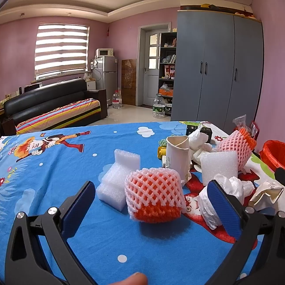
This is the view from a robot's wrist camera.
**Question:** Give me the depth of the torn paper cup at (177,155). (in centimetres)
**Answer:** 22.2

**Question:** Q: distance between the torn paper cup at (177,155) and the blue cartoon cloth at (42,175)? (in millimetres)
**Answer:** 309

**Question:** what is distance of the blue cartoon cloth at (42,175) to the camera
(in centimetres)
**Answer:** 25.4

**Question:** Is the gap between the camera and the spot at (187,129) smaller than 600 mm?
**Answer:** Yes

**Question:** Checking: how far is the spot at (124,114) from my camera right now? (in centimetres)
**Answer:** 270.6

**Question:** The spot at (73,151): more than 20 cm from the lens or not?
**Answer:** Yes

